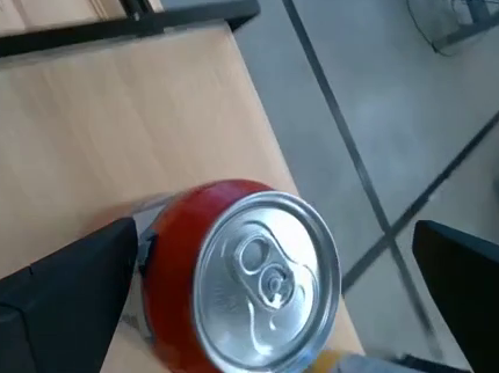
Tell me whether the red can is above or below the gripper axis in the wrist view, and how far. I'd say 9 millimeters down.
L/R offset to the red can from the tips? 8 millimeters left, approximately.
